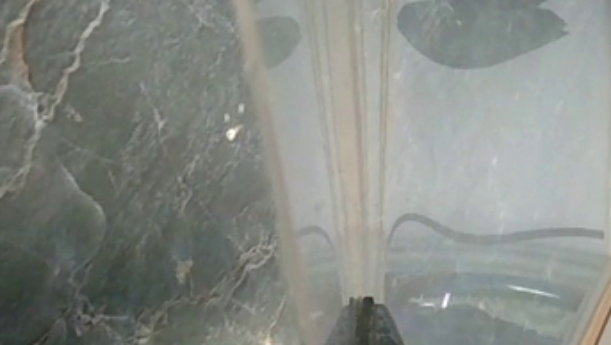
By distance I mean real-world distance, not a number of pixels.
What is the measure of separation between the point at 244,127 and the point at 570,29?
0.195 meters

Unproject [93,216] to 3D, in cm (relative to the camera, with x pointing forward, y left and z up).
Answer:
(12.0, 3.2, -0.7)

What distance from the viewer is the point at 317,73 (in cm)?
16.0

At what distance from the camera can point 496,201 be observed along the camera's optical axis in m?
0.262

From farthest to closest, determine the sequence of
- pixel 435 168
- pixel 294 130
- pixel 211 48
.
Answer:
pixel 435 168 > pixel 294 130 > pixel 211 48

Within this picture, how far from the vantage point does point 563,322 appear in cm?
38.1

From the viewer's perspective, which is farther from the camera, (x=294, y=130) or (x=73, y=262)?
(x=294, y=130)

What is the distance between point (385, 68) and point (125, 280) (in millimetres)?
86

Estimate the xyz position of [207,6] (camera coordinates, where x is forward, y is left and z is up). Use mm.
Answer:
(132, 16, 28)

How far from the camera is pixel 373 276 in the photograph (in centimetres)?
19.6

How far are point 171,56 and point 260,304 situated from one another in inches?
2.27

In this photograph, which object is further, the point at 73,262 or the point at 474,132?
the point at 474,132

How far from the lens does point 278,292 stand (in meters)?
0.164

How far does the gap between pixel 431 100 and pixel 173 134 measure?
0.314ft

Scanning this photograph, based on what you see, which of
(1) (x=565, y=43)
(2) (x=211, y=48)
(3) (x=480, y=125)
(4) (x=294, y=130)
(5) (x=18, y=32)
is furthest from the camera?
(1) (x=565, y=43)

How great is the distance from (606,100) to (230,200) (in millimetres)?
270

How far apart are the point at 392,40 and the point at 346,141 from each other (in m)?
0.029

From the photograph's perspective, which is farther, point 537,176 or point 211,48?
point 537,176

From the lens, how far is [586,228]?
379 millimetres

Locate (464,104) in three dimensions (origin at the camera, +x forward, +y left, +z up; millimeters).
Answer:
(226, -47, 20)

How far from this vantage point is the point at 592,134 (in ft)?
1.146

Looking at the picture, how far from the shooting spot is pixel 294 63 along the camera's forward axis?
15.3cm

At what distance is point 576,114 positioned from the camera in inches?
12.78
